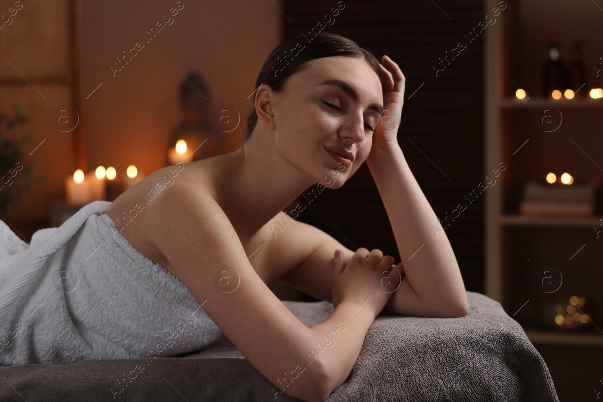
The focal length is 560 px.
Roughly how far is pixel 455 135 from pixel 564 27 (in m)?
0.73

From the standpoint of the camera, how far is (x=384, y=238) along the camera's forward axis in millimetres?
3098

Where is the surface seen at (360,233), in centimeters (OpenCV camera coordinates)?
(33, 18, 312)

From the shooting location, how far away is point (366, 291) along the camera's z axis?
1.11 m

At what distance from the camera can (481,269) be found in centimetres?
298

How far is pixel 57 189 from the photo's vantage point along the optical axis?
3.24m

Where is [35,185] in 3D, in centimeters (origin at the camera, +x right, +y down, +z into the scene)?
(-149, -9, 314)

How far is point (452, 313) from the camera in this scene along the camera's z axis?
1125mm

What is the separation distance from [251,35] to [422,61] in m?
0.98

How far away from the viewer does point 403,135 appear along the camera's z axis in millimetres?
3048

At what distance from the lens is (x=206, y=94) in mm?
3267

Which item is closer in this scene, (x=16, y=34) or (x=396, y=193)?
(x=396, y=193)

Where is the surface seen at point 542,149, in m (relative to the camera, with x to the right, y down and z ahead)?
(1.17, -0.25, 2.69)

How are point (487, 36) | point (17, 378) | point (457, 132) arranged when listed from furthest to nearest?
point (457, 132)
point (487, 36)
point (17, 378)

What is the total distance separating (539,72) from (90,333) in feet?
7.98

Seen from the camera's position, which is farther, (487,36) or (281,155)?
(487,36)

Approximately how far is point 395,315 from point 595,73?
6.58ft

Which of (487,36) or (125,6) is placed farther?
(125,6)

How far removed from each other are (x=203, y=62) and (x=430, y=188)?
150 cm

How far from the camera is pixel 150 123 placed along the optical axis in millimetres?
3338

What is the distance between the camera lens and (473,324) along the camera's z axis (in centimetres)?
103

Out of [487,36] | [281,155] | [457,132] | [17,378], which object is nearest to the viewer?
[17,378]

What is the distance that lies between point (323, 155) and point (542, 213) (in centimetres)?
171
